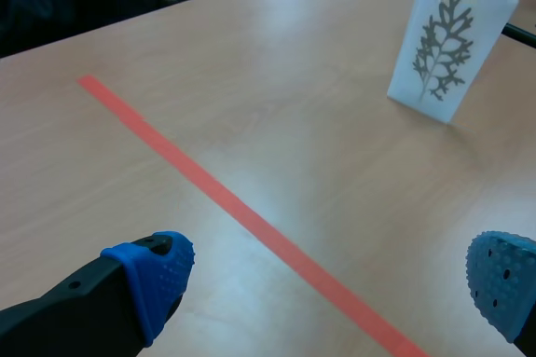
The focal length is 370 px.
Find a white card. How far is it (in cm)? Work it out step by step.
Pixel: (449, 58)
Endpoints: (407, 25), (483, 63)
Apparent span = √((483 - 407)² + (63 - 25)²) = 85 px
Actual span ≈ 9.3 cm
Depth = focal length · actual span / apparent span = 370 · 9.3 / 85 = 40.5 cm
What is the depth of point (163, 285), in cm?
9.9
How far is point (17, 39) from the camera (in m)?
0.605
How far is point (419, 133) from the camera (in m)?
0.434
